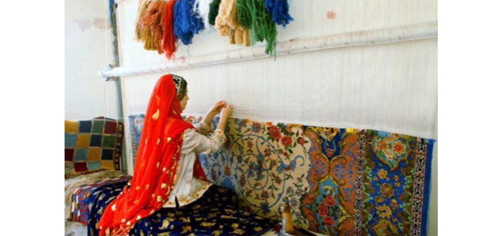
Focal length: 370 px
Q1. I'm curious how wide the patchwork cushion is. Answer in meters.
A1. 0.51

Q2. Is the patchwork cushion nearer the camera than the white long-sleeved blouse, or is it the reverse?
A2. white long-sleeved blouse

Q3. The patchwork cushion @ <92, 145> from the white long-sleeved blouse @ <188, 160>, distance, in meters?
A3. 0.97

